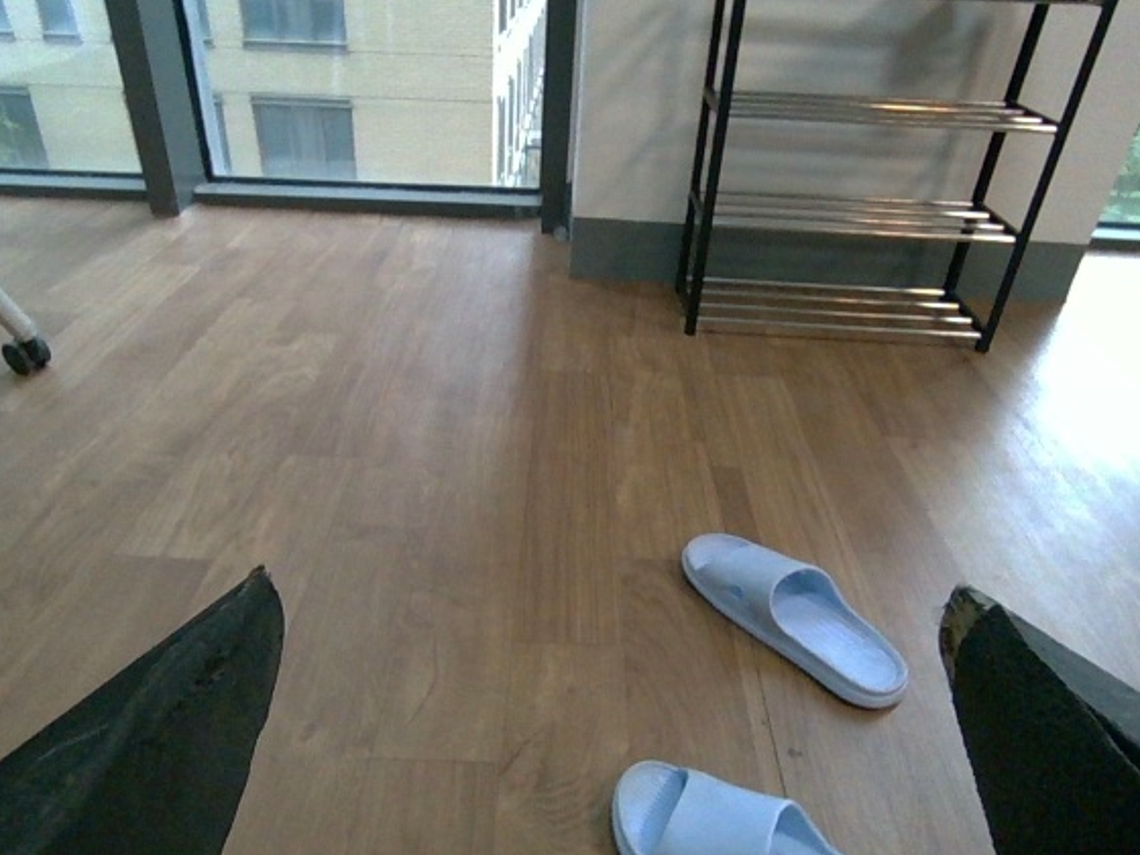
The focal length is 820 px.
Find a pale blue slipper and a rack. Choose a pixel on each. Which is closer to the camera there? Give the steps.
Pale blue slipper: at (774, 595), depth ≈ 73.5 cm
Rack: at (725, 304), depth ≈ 138.2 cm
Compare the depths: 73.5 < 138.2
Closer: pale blue slipper
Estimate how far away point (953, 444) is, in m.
1.03
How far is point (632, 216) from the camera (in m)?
1.39
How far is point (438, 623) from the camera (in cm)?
75.6
